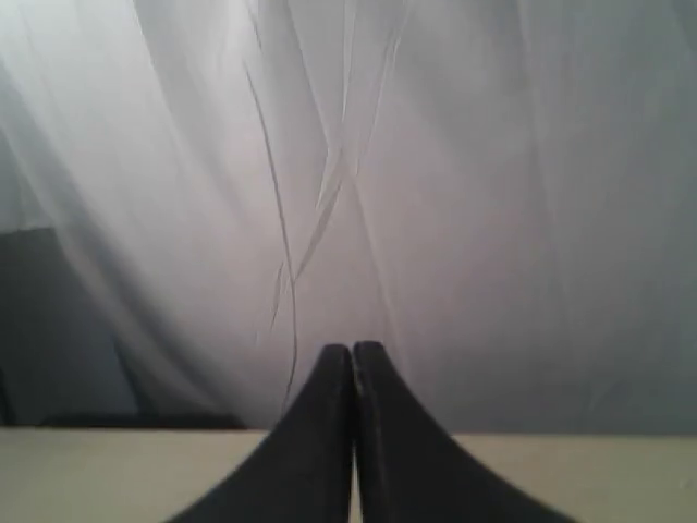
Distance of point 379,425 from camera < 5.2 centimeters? no
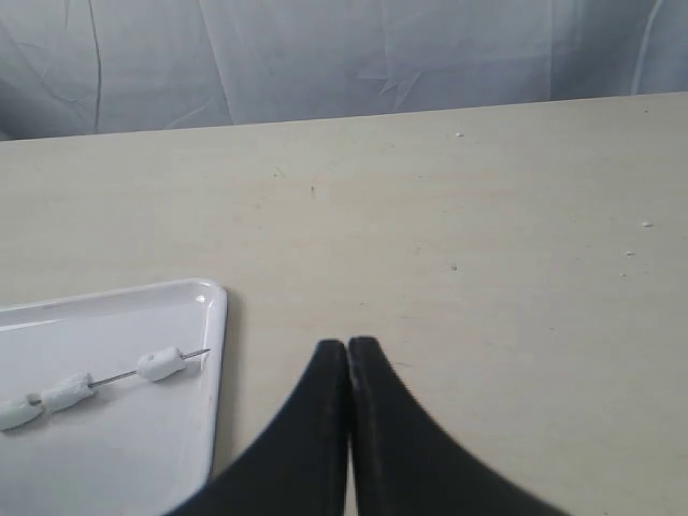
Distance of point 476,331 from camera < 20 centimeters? no
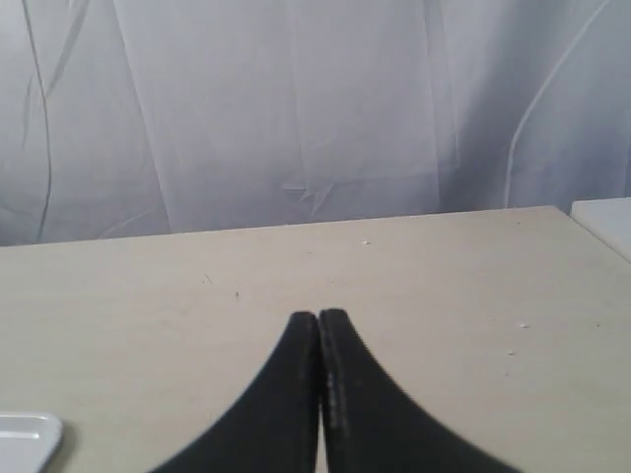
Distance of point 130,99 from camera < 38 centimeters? no
